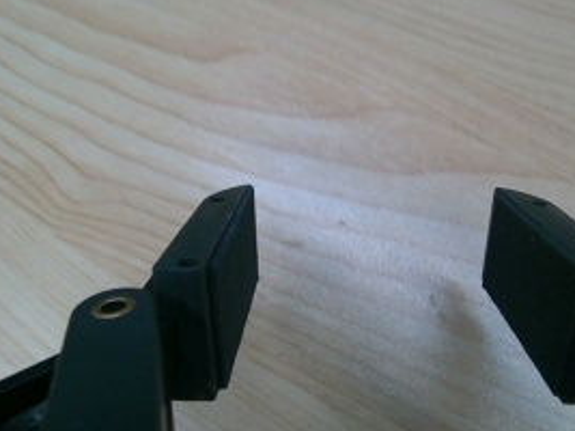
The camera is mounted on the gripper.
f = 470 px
distance from camera to pixel [339, 216]? (Unit: centimetres) Round it. Digits only.
=> 13
How far is pixel [494, 98] from where the picture was taken? (Unit: centimetres) Round it. Digits only.
=> 14
Depth reading at pixel [492, 341]? (Unit: centimetres) Round it. Digits only.
=> 11
